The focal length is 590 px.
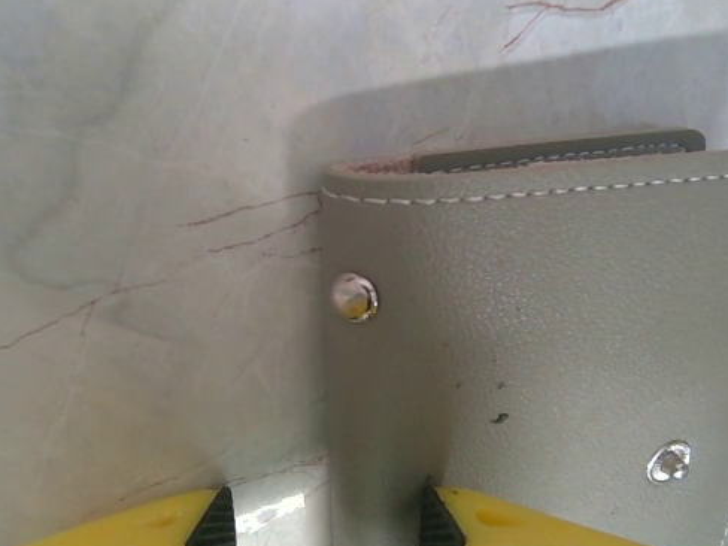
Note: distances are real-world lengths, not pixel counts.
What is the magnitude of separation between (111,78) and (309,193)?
0.092 feet

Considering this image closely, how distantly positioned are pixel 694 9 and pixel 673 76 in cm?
1.1

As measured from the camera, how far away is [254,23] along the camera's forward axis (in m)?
0.068

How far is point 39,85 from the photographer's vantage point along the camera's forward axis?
0.196ft

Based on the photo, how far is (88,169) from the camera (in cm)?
6.5

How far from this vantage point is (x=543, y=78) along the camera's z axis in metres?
0.092

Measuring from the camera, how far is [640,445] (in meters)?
0.102

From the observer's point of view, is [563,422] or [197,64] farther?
[563,422]

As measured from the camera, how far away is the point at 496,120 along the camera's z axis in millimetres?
90

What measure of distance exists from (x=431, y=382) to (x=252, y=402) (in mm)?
26

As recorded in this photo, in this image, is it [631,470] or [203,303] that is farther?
[631,470]

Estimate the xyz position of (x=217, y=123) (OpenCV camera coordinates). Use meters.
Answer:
(-0.018, -0.018, 0.070)

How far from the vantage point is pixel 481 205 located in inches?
2.88

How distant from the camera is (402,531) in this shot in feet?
0.303

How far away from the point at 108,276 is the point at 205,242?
1.3cm

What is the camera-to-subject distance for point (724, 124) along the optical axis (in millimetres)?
116

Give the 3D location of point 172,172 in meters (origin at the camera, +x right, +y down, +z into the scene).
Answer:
(-0.023, -0.012, 0.069)

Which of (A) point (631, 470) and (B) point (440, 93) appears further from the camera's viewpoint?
(A) point (631, 470)

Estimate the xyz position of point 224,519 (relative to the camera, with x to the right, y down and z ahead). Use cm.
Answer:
(-2.0, 3.6, 8.3)

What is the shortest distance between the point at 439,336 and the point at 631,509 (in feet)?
0.198

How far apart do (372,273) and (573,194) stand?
0.028 meters
